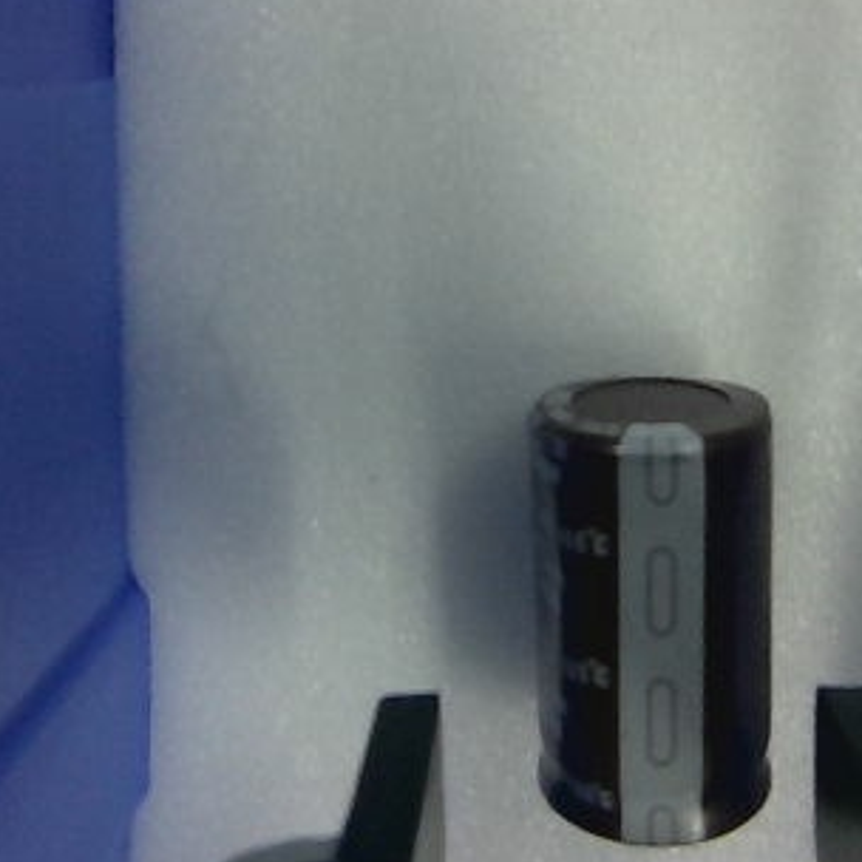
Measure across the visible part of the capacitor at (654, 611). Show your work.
Physical size ≈ 3.0 cm
Edges: (537, 611), (769, 611)
Apparent size = 769 − 537 = 232 px
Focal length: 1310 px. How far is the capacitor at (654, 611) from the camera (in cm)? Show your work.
Depth = focal length × physical size ÷ apparent size = 1310 × 3.0 ÷ 232 = 16.9 cm
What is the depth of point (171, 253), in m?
0.193
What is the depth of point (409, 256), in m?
0.192
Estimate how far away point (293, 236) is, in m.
0.192
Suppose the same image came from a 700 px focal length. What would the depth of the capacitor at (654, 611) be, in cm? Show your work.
Depth = focal length × physical size ÷ apparent size = 700 × 3.0 ÷ 232 = 9.1 cm
